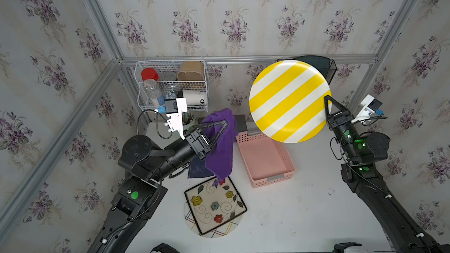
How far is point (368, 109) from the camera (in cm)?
57.9
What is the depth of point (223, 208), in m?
0.880
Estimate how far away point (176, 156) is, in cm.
44.9
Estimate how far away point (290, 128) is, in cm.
63.6
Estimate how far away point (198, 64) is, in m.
0.937
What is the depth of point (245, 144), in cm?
110.3
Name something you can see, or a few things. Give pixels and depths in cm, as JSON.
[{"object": "yellow striped round plate", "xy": [287, 99], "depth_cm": 63.8}, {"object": "round plaid plate", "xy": [226, 228], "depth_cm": 83.3}, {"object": "purple cloth", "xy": [224, 149], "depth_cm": 50.7}, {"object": "square floral plate", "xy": [211, 206], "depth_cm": 87.8}, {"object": "brown paper box", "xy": [190, 71], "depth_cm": 89.5}, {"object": "clear plastic bottle", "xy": [150, 90], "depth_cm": 86.5}]
